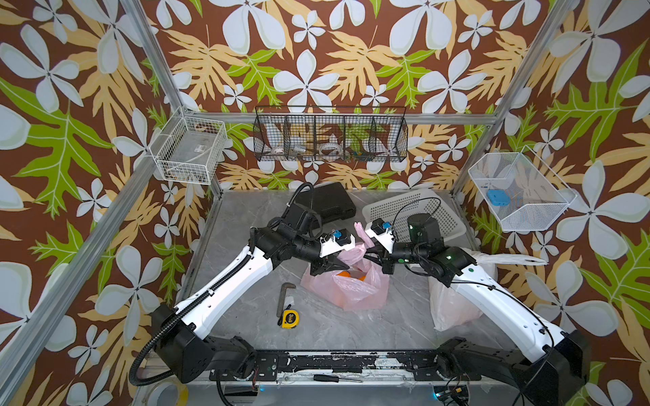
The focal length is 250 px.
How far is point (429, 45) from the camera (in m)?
0.771
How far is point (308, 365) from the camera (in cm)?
76.6
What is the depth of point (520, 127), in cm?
85.5
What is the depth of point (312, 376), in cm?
73.8
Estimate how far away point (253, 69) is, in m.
0.826
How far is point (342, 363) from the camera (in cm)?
76.7
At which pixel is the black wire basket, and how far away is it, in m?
(286, 133), 0.981 m
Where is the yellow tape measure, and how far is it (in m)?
(289, 318), 0.826 m
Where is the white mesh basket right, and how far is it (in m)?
(523, 193), 0.833 m
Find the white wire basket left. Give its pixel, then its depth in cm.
(189, 150), 86.4 cm
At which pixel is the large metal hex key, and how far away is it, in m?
(284, 286), 0.919 m
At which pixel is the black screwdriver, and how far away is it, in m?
(321, 378), 0.728 m
